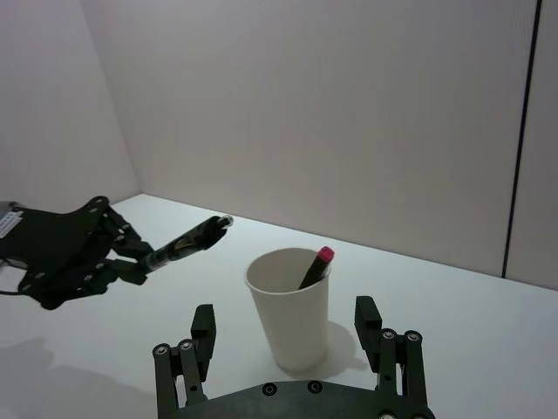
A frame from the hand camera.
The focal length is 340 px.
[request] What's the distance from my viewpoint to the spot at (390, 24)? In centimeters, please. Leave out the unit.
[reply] 42.0
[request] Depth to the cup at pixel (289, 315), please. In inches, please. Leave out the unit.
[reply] 12.7
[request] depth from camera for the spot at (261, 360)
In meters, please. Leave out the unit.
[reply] 0.399
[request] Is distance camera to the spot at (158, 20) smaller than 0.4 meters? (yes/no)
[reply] no
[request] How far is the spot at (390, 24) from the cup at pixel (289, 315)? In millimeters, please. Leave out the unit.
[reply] 365
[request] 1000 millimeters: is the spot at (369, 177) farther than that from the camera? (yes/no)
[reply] no
